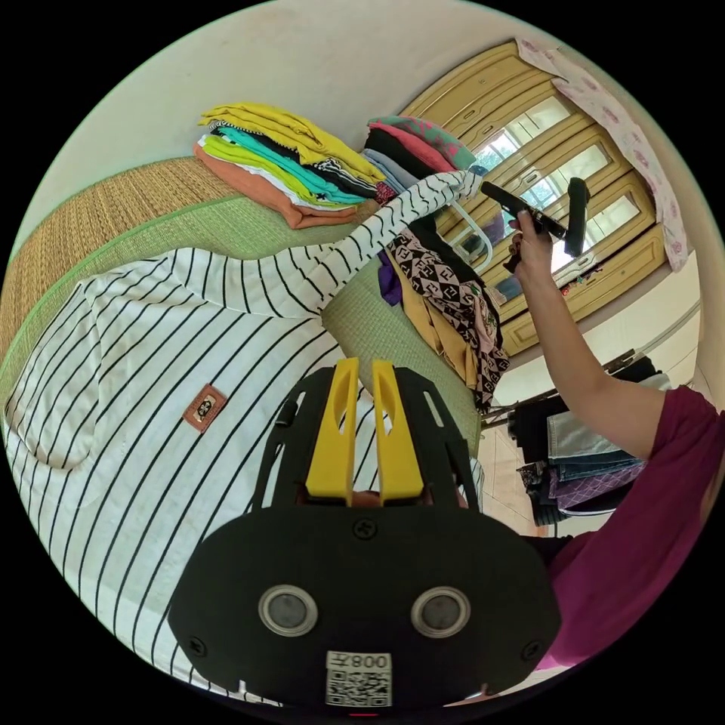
What's the depth to the surface at <208, 450>?
14cm.

how far away is the surface at <556, 406> from the camera in this shot
73cm.

i need the depth for the surface at <267, 226>
29cm.

Quick one: how much further out is the surface at <220, 266> than the surface at <187, 300>?
3cm.

